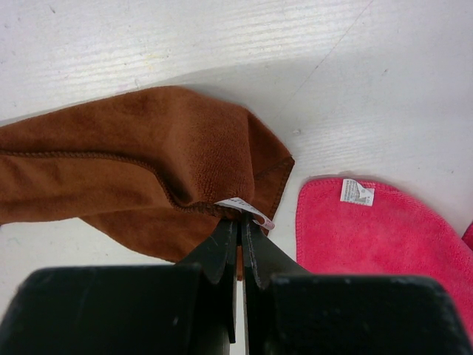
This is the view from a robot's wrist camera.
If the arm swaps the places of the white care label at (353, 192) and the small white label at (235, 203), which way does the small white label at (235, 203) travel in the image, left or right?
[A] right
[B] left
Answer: [A] right
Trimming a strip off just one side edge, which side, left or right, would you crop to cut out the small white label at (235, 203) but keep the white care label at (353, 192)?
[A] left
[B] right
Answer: [A] left
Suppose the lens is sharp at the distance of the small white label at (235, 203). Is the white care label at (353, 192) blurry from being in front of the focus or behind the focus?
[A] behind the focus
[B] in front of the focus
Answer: [A] behind the focus
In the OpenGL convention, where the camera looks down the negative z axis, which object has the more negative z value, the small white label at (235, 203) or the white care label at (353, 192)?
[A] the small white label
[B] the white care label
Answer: [B] the white care label
